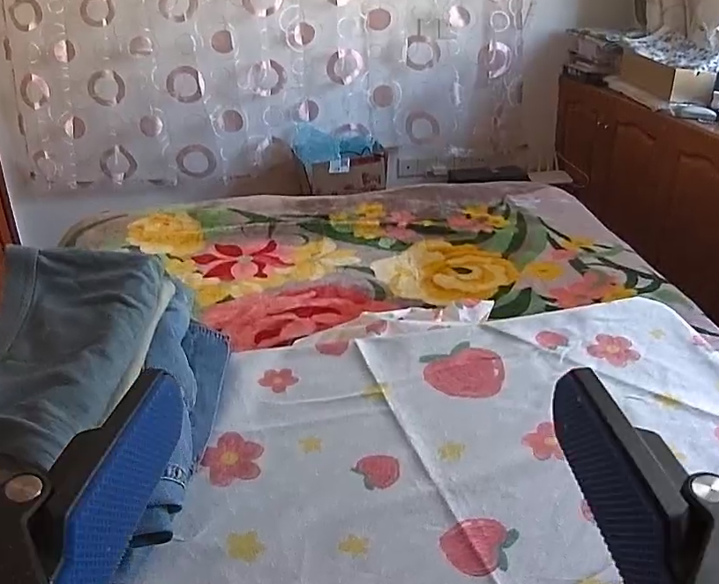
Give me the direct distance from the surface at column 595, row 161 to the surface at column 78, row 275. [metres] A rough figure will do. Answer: ~2.08m
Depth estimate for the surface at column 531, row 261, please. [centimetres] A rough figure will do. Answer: 120cm from the camera.
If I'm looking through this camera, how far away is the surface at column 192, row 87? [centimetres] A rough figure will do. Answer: Roughly 189cm.
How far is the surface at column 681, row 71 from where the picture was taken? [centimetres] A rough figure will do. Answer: Maybe 153cm.
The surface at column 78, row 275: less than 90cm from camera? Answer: Yes
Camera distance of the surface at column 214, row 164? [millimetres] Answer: The camera is 2048mm from the surface at column 214, row 164.
